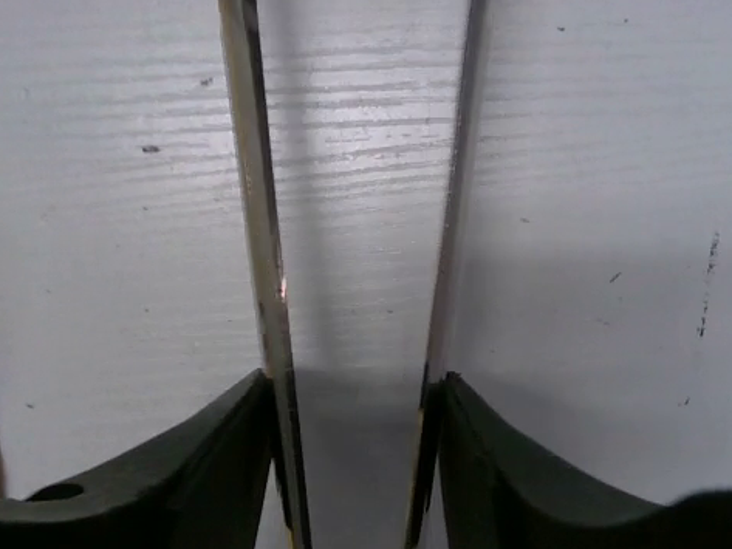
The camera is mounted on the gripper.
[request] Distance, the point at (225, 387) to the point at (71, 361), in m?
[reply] 0.042 metres.
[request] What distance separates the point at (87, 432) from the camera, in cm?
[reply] 16.4 centimetres.
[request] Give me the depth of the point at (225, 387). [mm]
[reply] 159 millimetres.
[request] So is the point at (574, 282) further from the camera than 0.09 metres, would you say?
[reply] Yes.
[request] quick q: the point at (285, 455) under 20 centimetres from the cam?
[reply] Yes.
